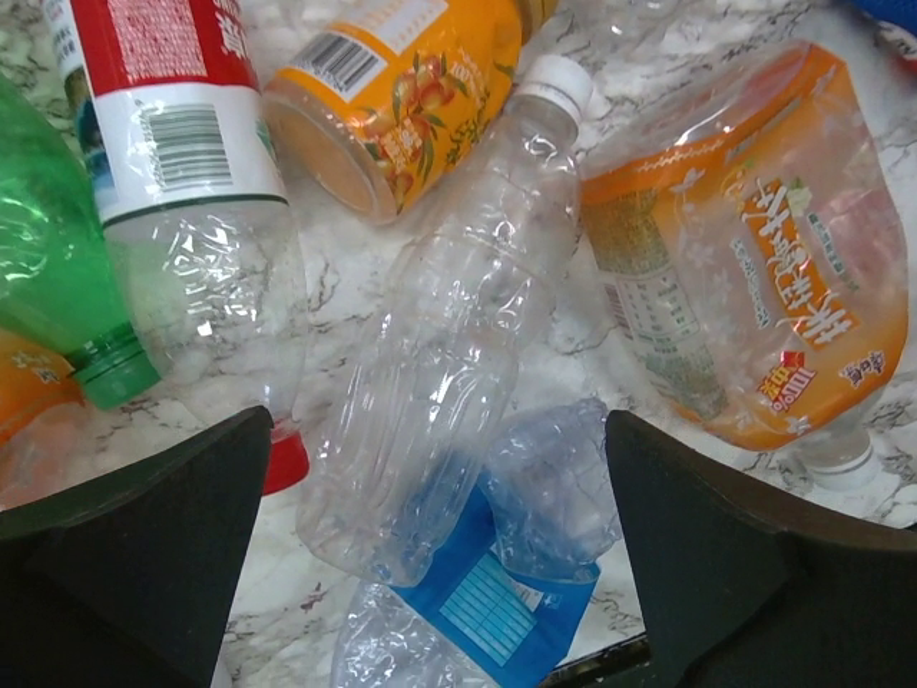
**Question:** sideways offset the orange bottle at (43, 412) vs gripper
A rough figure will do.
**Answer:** left by 136 millimetres

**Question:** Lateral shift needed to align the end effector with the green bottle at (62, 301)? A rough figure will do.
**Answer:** left by 129 millimetres

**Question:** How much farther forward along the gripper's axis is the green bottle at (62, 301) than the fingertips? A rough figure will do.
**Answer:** 52 millimetres

